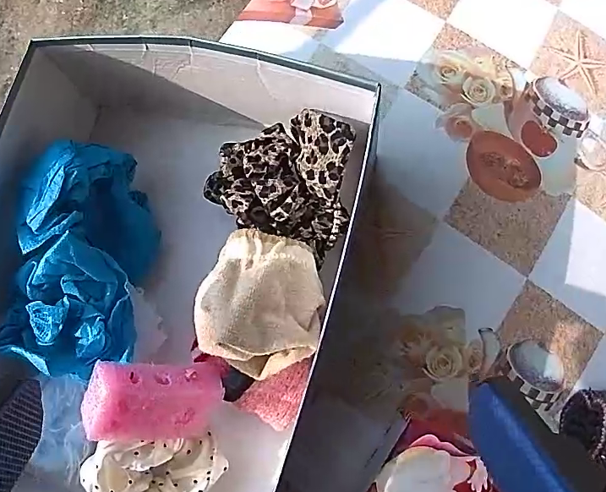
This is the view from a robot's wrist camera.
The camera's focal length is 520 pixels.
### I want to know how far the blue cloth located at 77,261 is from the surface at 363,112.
16.8cm

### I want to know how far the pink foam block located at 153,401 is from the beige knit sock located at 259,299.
7.3cm

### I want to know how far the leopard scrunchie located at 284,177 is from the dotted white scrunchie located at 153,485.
20.3cm

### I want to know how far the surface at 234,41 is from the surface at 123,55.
10.3cm

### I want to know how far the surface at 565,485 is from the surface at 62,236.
25.0cm

